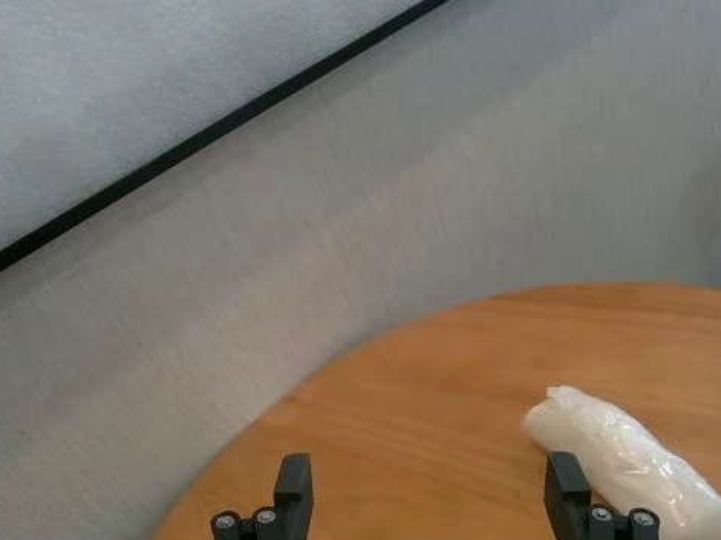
Operator: Relative to the camera, is the surface at (13,531) farther off than the sandbag at (628,471)? Yes or no?
Robot: yes
Operator: Relative to the camera, is the surface at (574,11) farther off than the surface at (326,513)? Yes or no?
Robot: yes
Operator: Relative to the camera, is the surface at (498,274) farther off than the surface at (245,29)? Yes or no?
Robot: yes
Operator: Relative to the camera, is the surface at (639,528) farther off than the surface at (479,386)? Yes or no?
Robot: no
Operator: Roughly how far is the surface at (574,11) from the sandbag at (628,471) in the actual scene?
Robot: 554 mm
